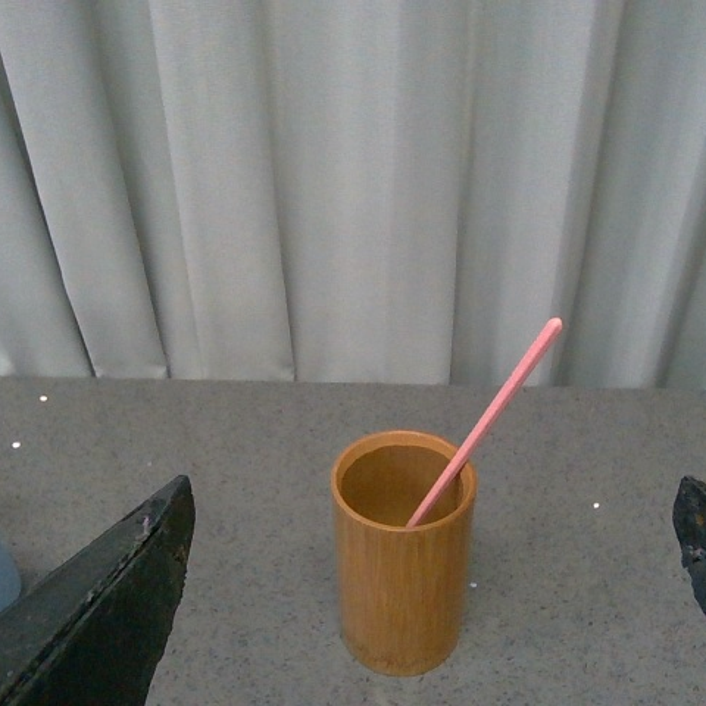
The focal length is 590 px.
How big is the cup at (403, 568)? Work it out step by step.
True span ≈ 14.7 cm
Edges: (403, 431), (403, 674)
Apparent span = 674 - 431 = 243 px
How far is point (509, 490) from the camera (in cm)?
49.8
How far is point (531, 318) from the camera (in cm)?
60.7
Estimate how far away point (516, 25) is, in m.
0.487
